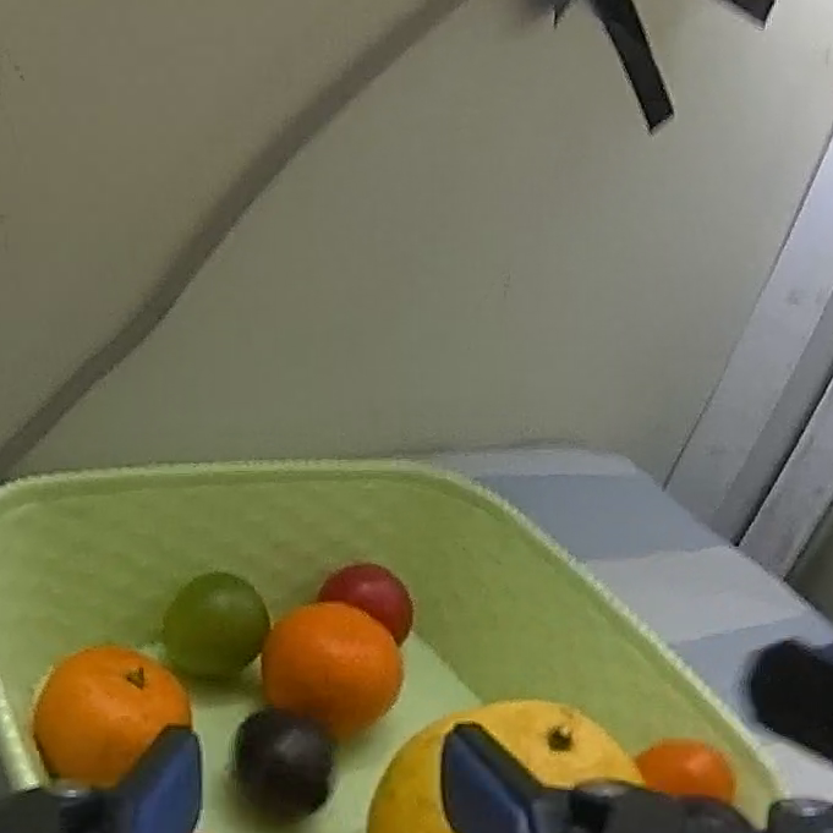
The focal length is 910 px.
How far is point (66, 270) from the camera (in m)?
0.29
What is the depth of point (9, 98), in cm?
24.7
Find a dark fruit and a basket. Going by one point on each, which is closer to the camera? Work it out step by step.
Dark fruit: at (283, 766), depth ≈ 21.1 cm
Basket: at (607, 607), depth ≈ 25.5 cm
Compare the depths: 21.1 < 25.5
Closer: dark fruit
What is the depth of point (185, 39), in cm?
26.2
